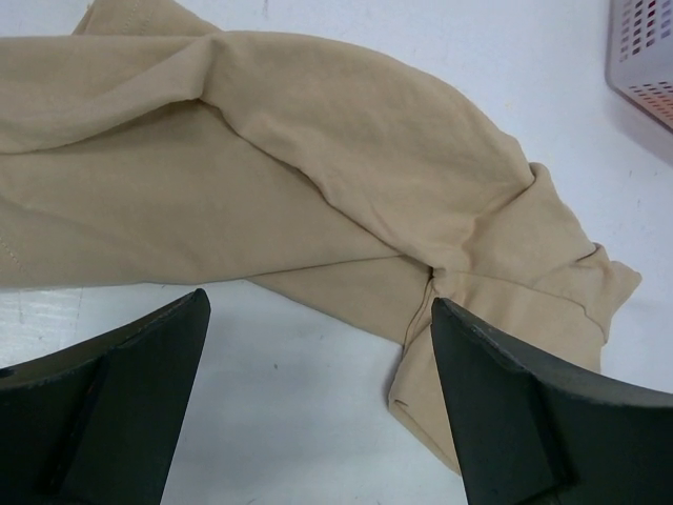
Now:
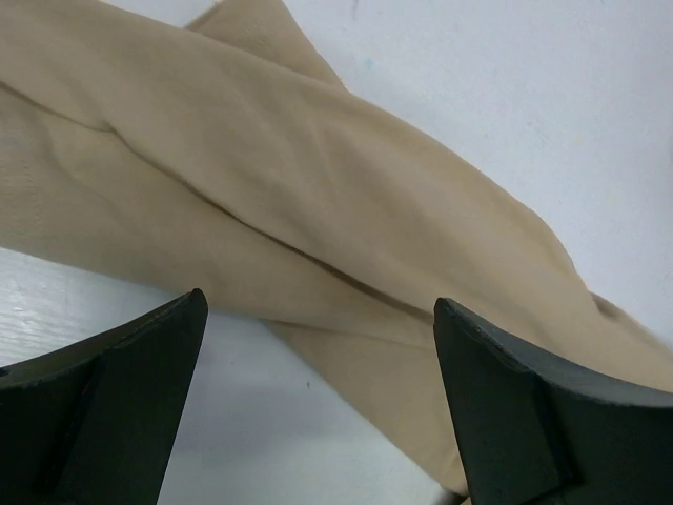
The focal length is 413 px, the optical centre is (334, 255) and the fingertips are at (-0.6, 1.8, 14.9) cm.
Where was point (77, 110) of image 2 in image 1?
[9, 142]
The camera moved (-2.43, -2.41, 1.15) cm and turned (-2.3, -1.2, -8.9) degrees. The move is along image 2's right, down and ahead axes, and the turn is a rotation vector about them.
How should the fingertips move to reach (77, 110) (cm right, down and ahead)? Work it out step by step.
In image 1: (9, 142)
Lens distortion: small
Corrected for the turn = (9, 142) rotated by (2.3, 1.2, 8.9) degrees = (41, 77)
Shift in x = 41 - 77 = -36 px
Pixels from centre = 41 - 334 = -293 px
Depth = (focal length · move right - pixels from centre · move ahead) / shift = (413 · (-2.43) - (-293) · 1.15) / (-36) = (-1003.59 - (-336.95)) / (-36) = -666.64 / (-36) = 18.5 cm
Right of the camera ≈ -11.7 cm
Down from the camera ≈ -6.5 cm
Offset = (right, down, depth) - fingertips = (-11.7, -6.5, 18.5) - (-0.6, 1.8, 14.9) = (-11.1, -8.3, 3.6) cm
Between the fingers? no
